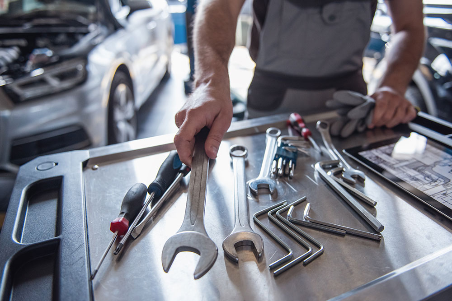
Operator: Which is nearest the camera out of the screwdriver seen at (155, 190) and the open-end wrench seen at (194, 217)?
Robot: The open-end wrench, I think.
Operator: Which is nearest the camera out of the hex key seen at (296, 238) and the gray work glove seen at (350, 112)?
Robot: The hex key, I think.
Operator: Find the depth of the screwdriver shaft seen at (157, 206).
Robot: Its depth is about 46.8 centimeters.
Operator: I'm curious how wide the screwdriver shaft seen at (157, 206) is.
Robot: The screwdriver shaft seen at (157, 206): about 0.7 centimeters.
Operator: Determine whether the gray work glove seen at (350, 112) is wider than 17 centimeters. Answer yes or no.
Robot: No
